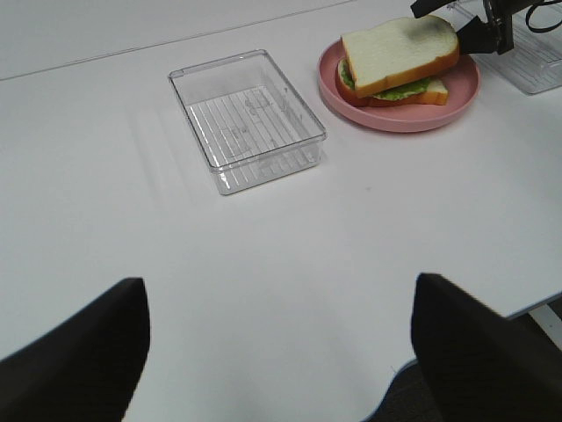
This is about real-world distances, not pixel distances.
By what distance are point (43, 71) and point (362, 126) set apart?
47.1cm

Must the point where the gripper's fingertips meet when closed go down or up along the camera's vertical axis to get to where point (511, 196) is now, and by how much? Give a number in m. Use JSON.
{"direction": "up", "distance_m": 0.027}

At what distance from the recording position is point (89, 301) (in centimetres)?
39.6

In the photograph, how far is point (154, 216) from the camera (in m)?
0.459

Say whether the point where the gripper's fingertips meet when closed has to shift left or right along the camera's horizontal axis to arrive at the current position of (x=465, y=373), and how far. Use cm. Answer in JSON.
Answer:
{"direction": "right", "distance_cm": 3.9}

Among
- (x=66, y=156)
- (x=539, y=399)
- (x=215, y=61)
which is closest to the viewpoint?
(x=539, y=399)

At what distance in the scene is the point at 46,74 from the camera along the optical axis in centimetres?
63.7

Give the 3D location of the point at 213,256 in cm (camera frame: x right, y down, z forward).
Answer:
(-6.4, 6.3, 42.4)

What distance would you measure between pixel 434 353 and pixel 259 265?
12.41 inches

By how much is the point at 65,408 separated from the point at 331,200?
403 millimetres

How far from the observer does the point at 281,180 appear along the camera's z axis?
1.605 feet

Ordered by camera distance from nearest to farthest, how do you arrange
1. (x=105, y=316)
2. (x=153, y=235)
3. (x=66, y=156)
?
1. (x=105, y=316)
2. (x=153, y=235)
3. (x=66, y=156)

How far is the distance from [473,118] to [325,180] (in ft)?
0.720

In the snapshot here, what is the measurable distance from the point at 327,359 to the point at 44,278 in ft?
0.894

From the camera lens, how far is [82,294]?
0.400 meters

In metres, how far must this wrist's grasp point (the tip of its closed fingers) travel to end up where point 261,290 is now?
0.284

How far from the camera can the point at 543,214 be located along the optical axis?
17.65 inches

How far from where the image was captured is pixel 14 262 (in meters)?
0.424

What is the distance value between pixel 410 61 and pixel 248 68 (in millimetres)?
209

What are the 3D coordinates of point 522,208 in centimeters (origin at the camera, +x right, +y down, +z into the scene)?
(25.2, 1.8, 45.4)

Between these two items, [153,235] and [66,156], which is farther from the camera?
[66,156]

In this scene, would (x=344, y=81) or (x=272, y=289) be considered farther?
(x=344, y=81)

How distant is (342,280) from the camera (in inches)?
15.84

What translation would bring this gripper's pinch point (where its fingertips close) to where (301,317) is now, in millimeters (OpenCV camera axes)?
(19, 78, 259)

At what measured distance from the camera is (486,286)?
15.58 inches

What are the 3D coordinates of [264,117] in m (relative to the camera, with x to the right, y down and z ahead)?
(-0.019, -0.097, 0.562)

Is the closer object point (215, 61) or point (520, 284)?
point (520, 284)
